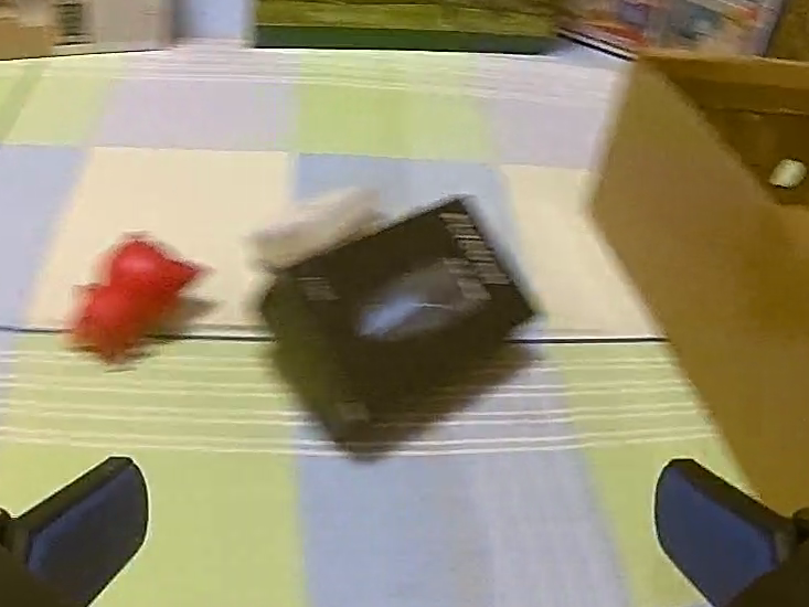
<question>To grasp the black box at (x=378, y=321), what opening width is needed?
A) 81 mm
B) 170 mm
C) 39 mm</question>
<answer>A)</answer>
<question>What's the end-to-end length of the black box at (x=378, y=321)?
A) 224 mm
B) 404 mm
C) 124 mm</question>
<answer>C)</answer>
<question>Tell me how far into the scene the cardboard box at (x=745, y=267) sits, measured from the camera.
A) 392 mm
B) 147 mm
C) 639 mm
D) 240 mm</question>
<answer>A)</answer>
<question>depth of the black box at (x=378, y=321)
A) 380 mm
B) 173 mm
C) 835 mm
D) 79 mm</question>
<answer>A)</answer>
